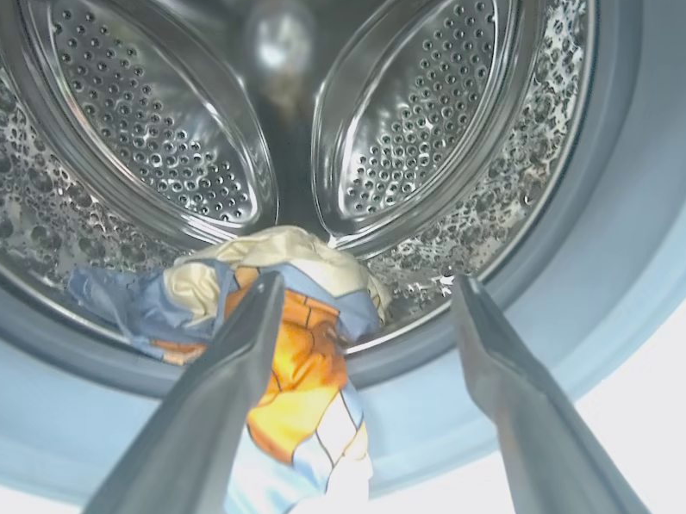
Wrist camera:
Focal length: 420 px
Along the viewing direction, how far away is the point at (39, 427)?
7.9in

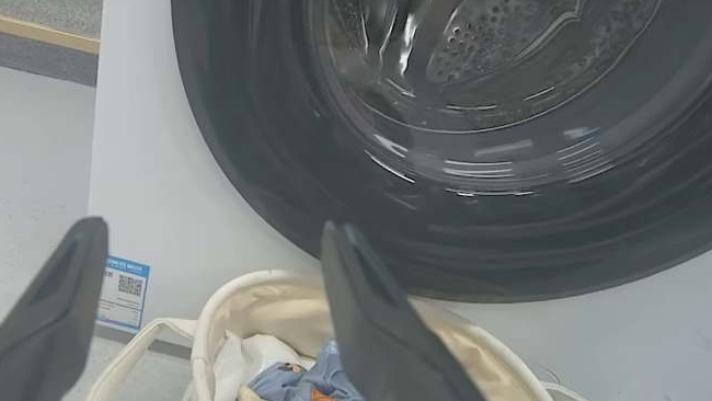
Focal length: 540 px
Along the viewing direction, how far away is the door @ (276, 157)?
17.4in

